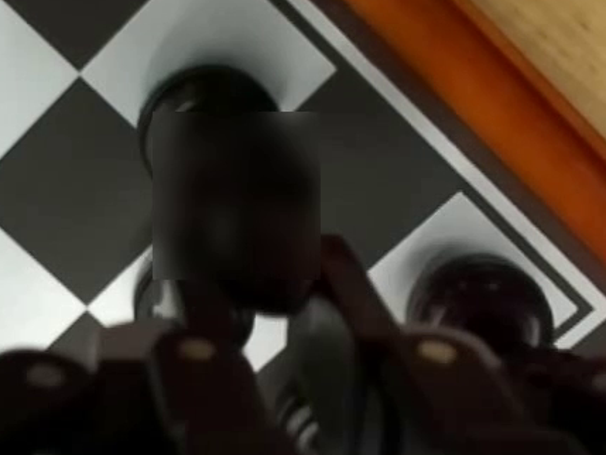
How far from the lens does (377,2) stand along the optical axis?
0.232m

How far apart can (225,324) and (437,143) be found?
0.378 ft

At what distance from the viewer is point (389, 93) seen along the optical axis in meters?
0.236

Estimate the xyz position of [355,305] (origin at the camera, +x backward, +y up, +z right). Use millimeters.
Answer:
(-150, -11, 7)

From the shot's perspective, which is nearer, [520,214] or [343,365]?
[343,365]

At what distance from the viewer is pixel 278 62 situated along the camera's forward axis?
0.230 m

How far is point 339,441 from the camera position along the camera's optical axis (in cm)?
15.2

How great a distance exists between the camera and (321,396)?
165mm

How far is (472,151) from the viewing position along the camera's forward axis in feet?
0.801

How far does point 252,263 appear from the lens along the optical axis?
0.510ft

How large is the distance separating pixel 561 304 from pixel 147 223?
3.82 inches

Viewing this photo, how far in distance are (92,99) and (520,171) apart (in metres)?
0.098

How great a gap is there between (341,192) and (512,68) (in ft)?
0.151

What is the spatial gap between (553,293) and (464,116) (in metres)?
0.047

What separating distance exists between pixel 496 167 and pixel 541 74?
0.094ft

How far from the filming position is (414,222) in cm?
24.7

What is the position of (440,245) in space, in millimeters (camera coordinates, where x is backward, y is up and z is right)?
(-249, -4, 30)

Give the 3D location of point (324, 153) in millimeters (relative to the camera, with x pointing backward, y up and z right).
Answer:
(-238, 17, 4)

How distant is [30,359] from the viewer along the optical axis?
11.6 centimetres

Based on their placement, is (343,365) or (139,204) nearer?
(343,365)
